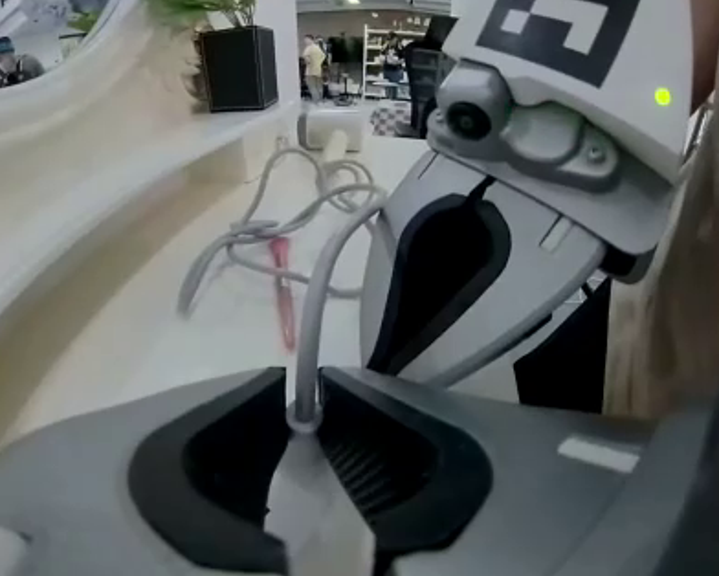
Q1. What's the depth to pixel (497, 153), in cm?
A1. 9.8cm

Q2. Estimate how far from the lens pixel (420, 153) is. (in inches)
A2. 19.6in

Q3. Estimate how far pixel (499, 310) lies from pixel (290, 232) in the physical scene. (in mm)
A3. 210mm

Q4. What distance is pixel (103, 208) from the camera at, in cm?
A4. 13.1cm

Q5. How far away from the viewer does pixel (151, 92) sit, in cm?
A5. 22.4cm

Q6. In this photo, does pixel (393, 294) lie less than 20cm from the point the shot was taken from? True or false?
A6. True

